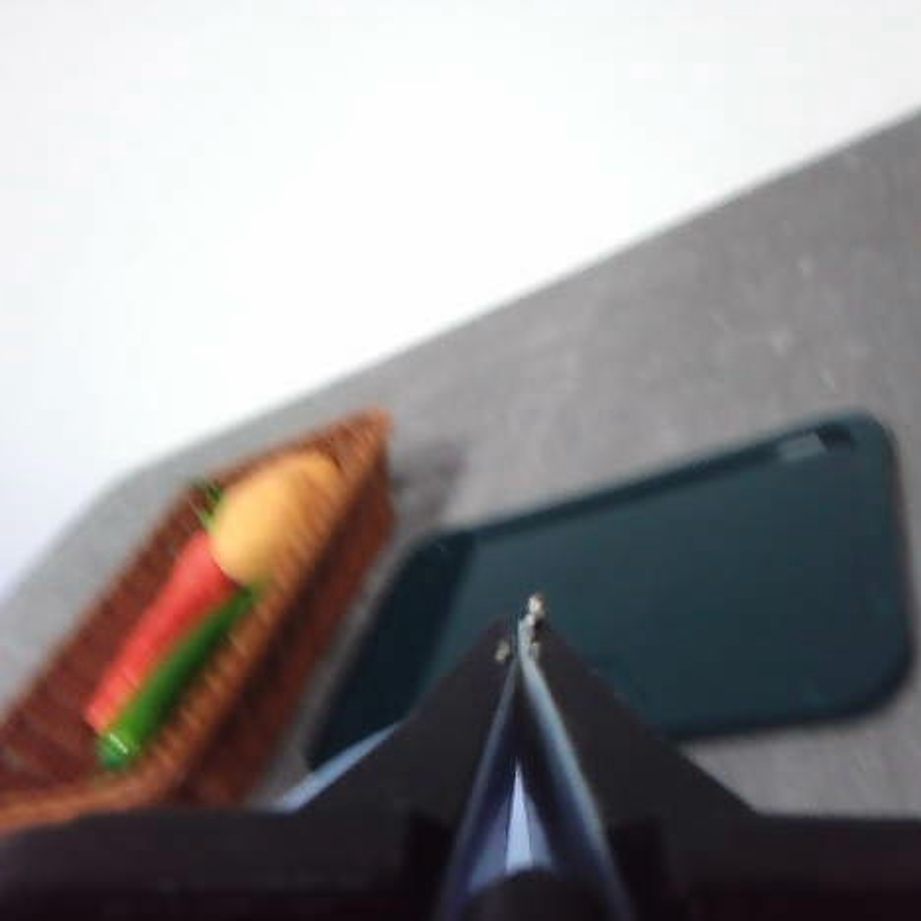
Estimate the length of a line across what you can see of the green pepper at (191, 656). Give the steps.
Real size ≈ 13.0 cm
Endpoints: (103, 765), (246, 589)
Apparent size = √((246 - 103)² + (765 - 589)²) = 227 px
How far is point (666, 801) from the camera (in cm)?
8.1
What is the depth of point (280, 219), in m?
0.81
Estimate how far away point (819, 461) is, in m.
0.39
